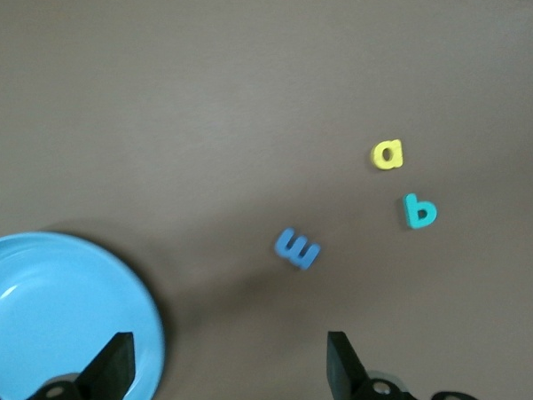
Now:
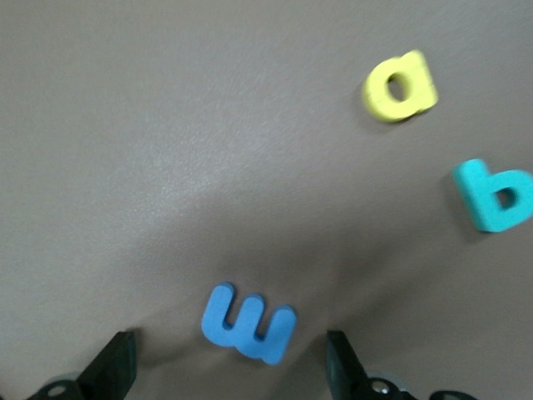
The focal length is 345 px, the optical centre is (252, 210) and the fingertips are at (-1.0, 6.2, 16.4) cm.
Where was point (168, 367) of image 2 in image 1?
[254, 264]
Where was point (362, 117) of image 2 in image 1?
[368, 164]
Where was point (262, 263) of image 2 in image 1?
[309, 221]
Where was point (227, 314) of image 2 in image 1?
[289, 242]
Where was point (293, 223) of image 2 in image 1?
[327, 206]
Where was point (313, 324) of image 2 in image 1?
[326, 254]
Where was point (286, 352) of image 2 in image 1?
[311, 265]
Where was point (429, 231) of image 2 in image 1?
[386, 222]
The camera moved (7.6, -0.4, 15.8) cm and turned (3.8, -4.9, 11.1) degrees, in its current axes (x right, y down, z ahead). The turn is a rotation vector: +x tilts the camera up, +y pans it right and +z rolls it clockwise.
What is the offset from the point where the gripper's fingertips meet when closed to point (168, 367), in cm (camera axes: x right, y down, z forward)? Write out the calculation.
Same point in image 1: (254, 264)
Lens distortion: small
With the camera's turn undone = (254, 264) rotated by (-3.8, 4.9, -11.1) degrees = (296, 284)
Shift in x = 296 - 168 = 128 px
Pixels from centre = 296 - 252 = 44 px
Depth = (focal length * move right - pixels from centre * move ahead) / shift = (345 * 7.6 - 44 * 15.8) / 128 = (2622 - 695.2) / 128 = 1926.8 / 128 = 15.1 cm
Right of the camera = (x - centre x) * depth / focal length = (168 - 252) * 15.1 / 345 = -3.7 cm
Down from the camera = (y - centre y) * depth / focal length = (367 - 210) * 15.1 / 345 = 6.9 cm
From the fingertips = (right, down, depth) - fingertips = (-3.7, 6.9, 15.1) - (-1.0, 6.2, 16.4) = (-2.7, 0.7, -1.3) cm
Between the fingers? maybe
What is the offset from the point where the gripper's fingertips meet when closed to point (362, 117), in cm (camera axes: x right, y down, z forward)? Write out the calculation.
Same point in image 1: (368, 164)
Lens distortion: small
With the camera's turn undone = (368, 164) rotated by (-3.8, 4.9, -11.1) degrees = (391, 161)
Shift in y = 161 - 117 = 44 px
Pixels from centre = 161 - 210 = -49 px
Depth = (focal length * move down - pixels from centre * move ahead) / shift = (345 * (-0.4) - (-49) * 15.8) / 44 = (-138 - (-774.2)) / 44 = 636.2 / 44 = 14.5 cm
Right of the camera = (x - centre x) * depth / focal length = (362 - 252) * 14.5 / 345 = 4.6 cm
Down from the camera = (y - centre y) * depth / focal length = (117 - 210) * 14.5 / 345 = -3.9 cm
From the fingertips = (right, down, depth) - fingertips = (4.6, -3.9, 14.5) - (-1.0, 6.2, 16.4) = (5.6, -10.1, -1.9) cm
Between the fingers? no
